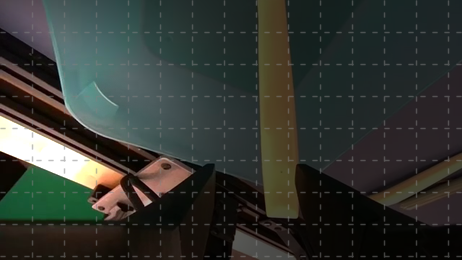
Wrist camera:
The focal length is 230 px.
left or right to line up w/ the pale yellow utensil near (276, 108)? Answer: right
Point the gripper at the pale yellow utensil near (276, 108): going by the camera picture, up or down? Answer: up
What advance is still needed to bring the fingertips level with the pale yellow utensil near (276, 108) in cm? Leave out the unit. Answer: 1.1
